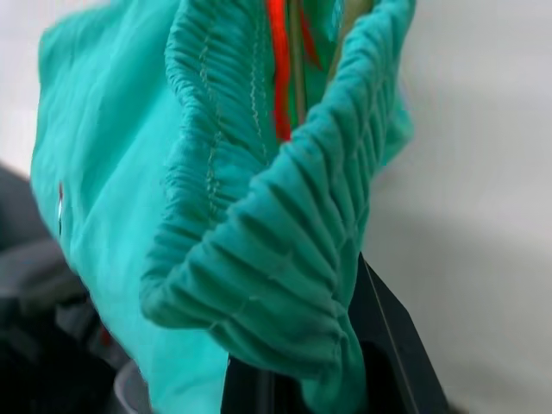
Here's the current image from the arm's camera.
[INFO] sensor-to-pixel column 170, row 299 distance: 2 in
[INFO] pixel column 42, row 77/pixel column 90, row 47 farther from lens: pixel column 42, row 77
[INFO] pixel column 96, row 155 depth value: 6 in
[INFO] depth to pixel column 438, row 210: 7 in
